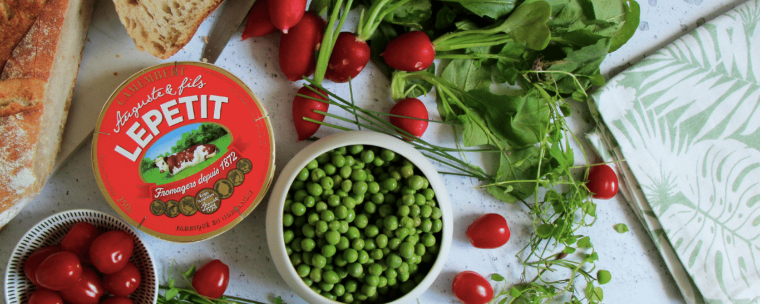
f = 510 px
- Before the grasp: does the cherry tomato at 489,231 fit within a 1.1 centimetres grip aperture? Write 1 for yes and 0 for no.
= 0
- Before the grasp: does the round red cheese label fit within a 7 centimetres grip aperture? Write 1 for yes and 0 for no.
= 0
- Before the grasp: does the red radish at 301,47 fit within a 5 centimetres grip aperture? Write 1 for yes and 0 for no.
= 1
